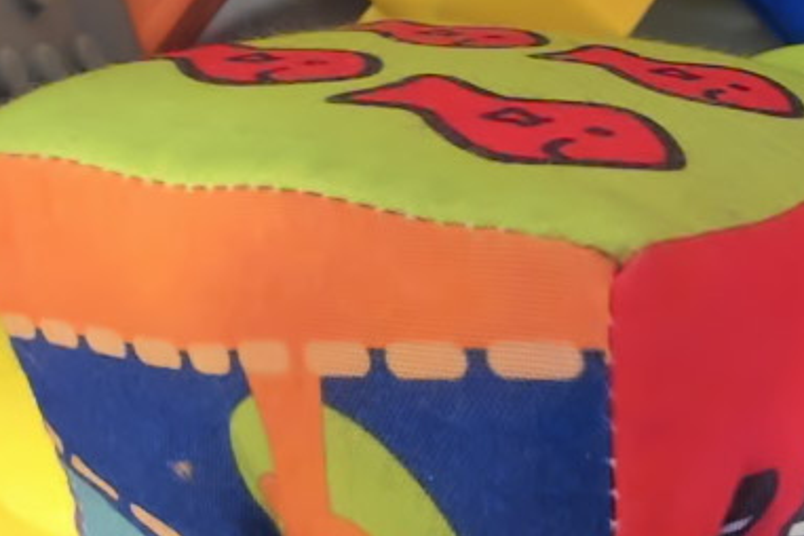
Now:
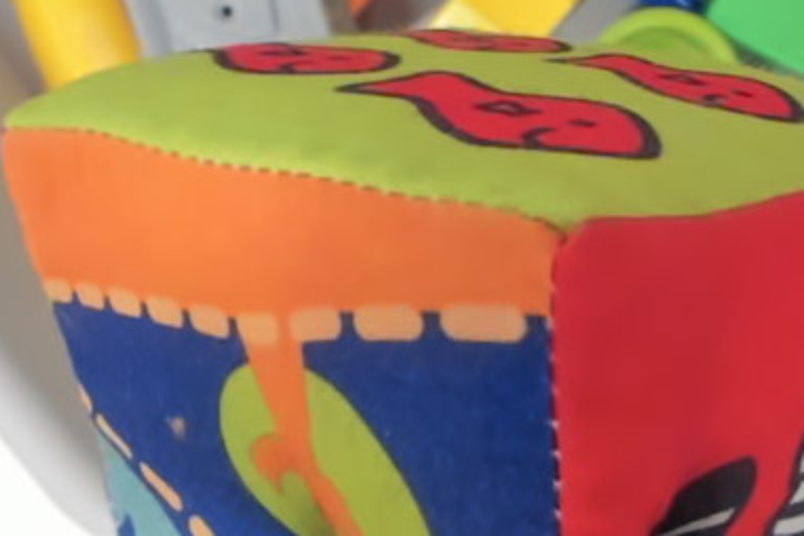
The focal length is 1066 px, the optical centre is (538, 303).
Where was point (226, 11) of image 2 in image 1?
out of view
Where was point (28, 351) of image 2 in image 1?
out of view
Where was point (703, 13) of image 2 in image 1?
out of view
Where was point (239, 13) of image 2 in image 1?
out of view
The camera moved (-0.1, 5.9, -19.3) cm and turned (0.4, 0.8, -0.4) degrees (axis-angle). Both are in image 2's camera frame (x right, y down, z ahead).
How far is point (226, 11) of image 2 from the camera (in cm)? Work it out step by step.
In image 1: out of view, so can't triangulate
Depth ≈ 31.2 cm
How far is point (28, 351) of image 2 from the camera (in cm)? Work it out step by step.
In image 1: out of view, so can't triangulate
Depth ≈ 31.2 cm
